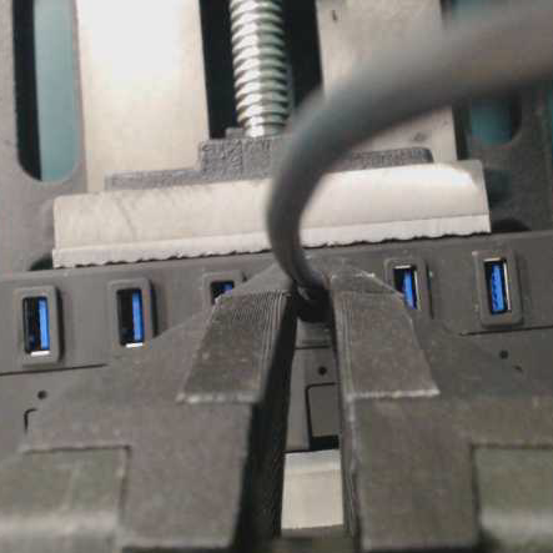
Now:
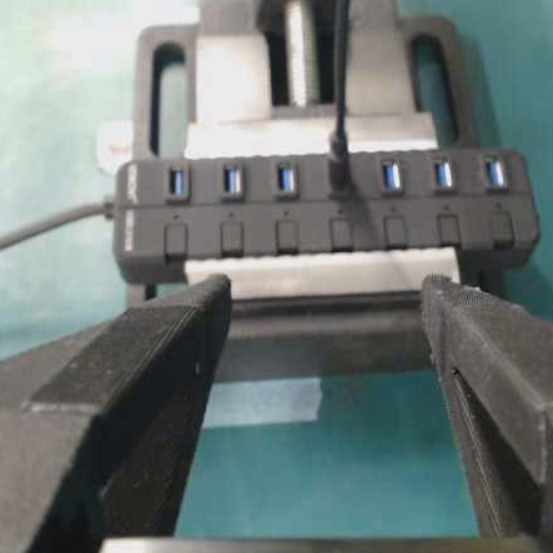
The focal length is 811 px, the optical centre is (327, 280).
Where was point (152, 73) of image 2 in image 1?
[14, 9]
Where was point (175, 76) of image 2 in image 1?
[56, 4]
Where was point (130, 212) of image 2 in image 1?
out of view
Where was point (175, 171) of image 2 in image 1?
[36, 300]
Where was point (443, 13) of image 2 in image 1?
out of view
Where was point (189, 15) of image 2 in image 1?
out of view
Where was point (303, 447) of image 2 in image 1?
out of view
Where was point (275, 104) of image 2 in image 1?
[218, 75]
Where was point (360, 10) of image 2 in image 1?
out of view
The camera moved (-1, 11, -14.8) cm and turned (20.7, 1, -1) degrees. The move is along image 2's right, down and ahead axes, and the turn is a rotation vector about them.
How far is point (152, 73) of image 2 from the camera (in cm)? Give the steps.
Match in image 1: (14, 9)
Lens distortion: small
With the camera's turn undone = (14, 9) rotated by (-20.7, -1, 1) degrees = (16, 306)
Disparity in y = 306 - 73 = 233 px
Pixels from centre = 306 - 280 = 26 px
Depth = (focal length * move down - pixels from centre * move ahead) / disparity = (811 * 11 - 26 * (-14.8)) / 233 = (8921 - (-384.8)) / 233 = 9305.8 / 233 = 39.9 cm
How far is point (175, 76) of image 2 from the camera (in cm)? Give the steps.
Match in image 1: (56, 4)
Lens distortion: small
With the camera's turn undone = (56, 4) rotated by (-20.7, -1, 1) degrees = (57, 302)
Disparity in y = 302 - 76 = 226 px
Pixels from centre = 302 - 280 = 22 px
Depth = (focal length * move down - pixels from centre * move ahead) / disparity = (811 * 11 - 22 * (-14.8)) / 226 = (8921 - (-325.6)) / 226 = 9246.6 / 226 = 40.9 cm
